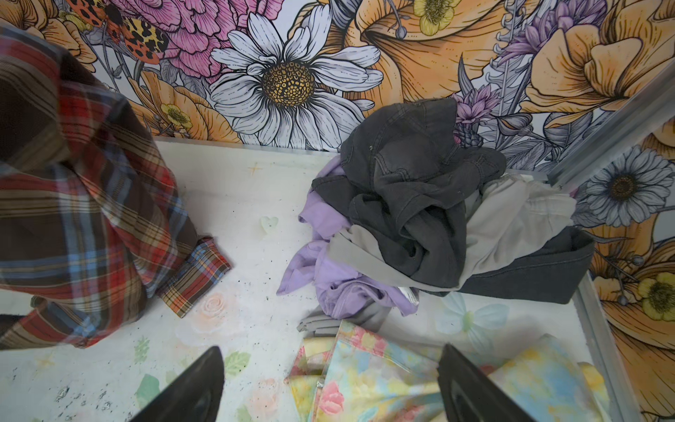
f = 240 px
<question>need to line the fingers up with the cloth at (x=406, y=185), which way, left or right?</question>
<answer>Right.</answer>
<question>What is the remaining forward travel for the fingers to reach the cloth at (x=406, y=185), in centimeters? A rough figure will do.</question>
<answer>Around 24 cm.</answer>
